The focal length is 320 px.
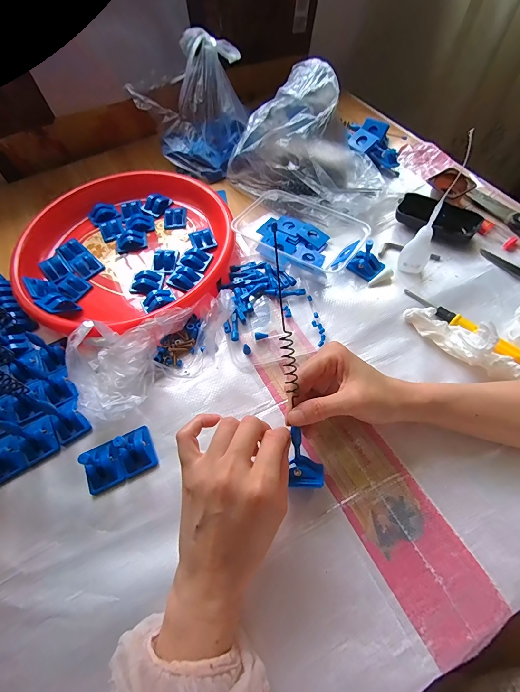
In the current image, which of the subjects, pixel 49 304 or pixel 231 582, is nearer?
pixel 231 582

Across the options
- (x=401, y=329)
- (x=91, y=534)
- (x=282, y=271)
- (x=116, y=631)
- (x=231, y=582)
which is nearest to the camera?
(x=231, y=582)

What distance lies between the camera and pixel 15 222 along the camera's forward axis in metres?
0.54

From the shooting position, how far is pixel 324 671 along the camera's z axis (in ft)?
0.80

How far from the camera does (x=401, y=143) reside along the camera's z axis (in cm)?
56.3

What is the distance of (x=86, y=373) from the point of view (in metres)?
0.33

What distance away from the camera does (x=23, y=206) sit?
56.0cm

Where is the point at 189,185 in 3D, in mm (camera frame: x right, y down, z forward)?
(-109, -250, 497)

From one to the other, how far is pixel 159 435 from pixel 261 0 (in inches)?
29.69

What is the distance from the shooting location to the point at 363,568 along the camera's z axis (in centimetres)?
27.4

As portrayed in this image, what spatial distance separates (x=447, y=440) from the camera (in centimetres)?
32.2

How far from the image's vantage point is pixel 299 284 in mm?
424

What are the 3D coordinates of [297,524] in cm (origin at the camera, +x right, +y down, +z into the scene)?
(3.4, 16.3, 29.1)

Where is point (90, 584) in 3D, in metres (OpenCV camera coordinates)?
(-0.146, 0.205, 0.274)

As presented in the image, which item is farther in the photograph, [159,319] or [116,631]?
[159,319]

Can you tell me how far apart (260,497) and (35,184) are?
2.276ft

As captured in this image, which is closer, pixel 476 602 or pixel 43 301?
pixel 476 602

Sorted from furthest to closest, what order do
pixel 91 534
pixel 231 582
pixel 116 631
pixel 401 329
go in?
pixel 401 329, pixel 91 534, pixel 116 631, pixel 231 582

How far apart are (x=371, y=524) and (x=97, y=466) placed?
0.863 ft

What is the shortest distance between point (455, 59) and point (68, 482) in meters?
1.25

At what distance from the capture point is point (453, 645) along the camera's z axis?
0.25 meters

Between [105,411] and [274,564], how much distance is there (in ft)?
0.69

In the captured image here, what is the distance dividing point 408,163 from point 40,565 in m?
0.73
